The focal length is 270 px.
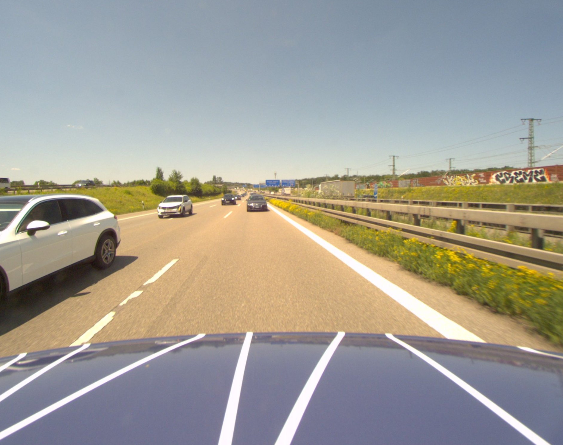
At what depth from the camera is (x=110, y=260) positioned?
5.73 meters

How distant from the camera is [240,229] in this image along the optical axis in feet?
40.9

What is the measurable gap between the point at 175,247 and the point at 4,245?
5.24 m

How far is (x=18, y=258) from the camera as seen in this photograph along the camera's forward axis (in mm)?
3372

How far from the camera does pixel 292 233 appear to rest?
11.1m

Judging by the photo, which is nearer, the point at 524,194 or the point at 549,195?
the point at 549,195

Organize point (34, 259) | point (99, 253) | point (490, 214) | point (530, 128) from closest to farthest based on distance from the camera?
point (34, 259) → point (99, 253) → point (490, 214) → point (530, 128)

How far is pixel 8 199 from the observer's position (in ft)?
68.5

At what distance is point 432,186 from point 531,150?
49.2ft

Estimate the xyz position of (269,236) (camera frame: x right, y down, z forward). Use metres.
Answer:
(-0.53, 0.52, 10.35)

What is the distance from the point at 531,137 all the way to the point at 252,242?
60580mm

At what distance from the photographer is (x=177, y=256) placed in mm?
7344

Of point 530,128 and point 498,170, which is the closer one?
point 498,170

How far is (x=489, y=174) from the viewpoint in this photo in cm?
4707

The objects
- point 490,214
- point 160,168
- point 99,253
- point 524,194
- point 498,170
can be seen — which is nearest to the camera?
point 99,253

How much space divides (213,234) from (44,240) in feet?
23.9

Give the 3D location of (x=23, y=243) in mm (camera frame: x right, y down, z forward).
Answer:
(-3760, 317, 3557)

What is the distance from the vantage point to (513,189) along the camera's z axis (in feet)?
132

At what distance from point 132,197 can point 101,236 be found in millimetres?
43497

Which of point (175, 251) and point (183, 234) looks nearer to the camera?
point (175, 251)

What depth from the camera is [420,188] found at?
60.3 meters

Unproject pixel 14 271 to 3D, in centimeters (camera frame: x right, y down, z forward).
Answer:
(-358, 67, 329)

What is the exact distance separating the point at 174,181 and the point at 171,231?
69925 millimetres
